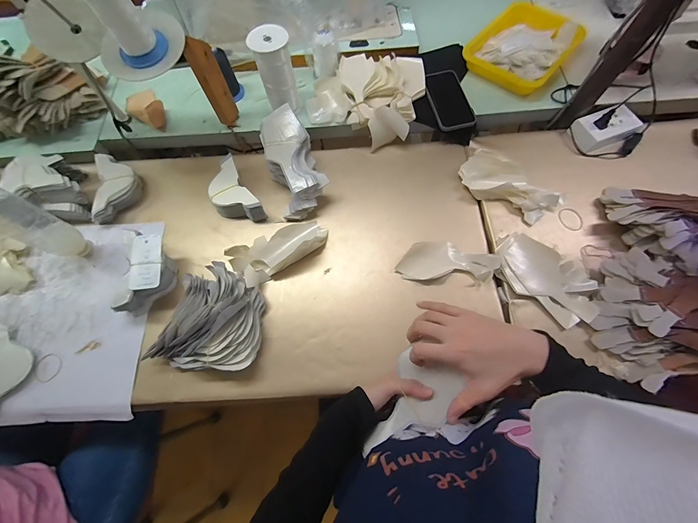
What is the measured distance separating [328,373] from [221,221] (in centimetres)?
38.1

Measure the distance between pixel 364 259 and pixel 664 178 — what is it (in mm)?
639

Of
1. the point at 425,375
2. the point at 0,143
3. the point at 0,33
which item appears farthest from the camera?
the point at 0,33

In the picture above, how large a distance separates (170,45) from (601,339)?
0.842 m

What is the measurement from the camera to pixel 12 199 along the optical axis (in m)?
0.479

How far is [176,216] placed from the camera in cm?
64.8

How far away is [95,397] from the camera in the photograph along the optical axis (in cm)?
52.9

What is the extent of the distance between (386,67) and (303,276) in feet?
1.645

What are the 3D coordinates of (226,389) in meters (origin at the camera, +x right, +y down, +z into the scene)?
(-0.214, 0.223, 0.530)

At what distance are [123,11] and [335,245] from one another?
0.456 metres

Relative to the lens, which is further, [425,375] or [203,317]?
[203,317]

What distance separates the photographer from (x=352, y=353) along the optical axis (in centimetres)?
54.3

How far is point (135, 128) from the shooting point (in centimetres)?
68.5

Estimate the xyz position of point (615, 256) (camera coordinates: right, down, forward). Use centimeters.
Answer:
(50.0, -1.0, 57.1)

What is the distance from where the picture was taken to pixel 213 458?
1.045 metres

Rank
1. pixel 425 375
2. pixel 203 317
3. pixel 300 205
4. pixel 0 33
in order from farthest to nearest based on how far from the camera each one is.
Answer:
pixel 0 33, pixel 300 205, pixel 203 317, pixel 425 375

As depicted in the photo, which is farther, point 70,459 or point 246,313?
point 70,459

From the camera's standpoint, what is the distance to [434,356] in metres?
0.358

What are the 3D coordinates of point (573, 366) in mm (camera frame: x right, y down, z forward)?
(271, 127, 367)

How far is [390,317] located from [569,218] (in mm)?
410

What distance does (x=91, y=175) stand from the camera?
2.248 ft

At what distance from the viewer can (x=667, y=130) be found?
659 mm

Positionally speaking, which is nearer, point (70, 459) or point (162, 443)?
point (70, 459)
